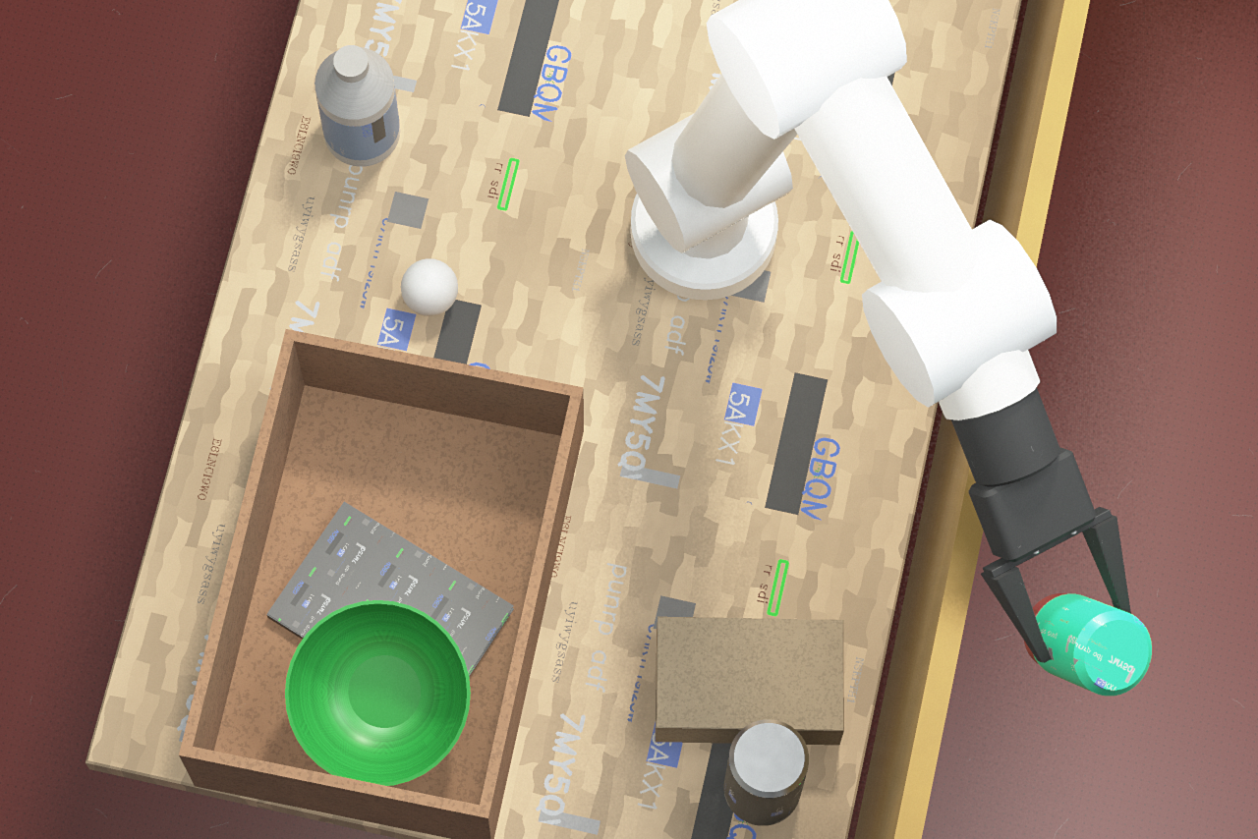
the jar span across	0.06 meters
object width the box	0.09 meters
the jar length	0.09 meters
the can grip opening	0.06 meters
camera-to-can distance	2.84 meters
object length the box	0.16 meters
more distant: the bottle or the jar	the bottle
